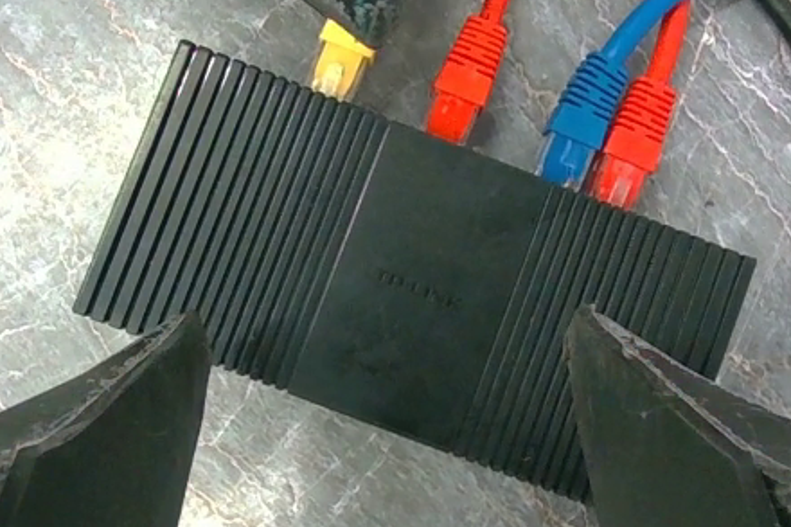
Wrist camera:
Under 1 cm from my fingertips to the black ribbed switch? Answer yes or no.
Answer: no
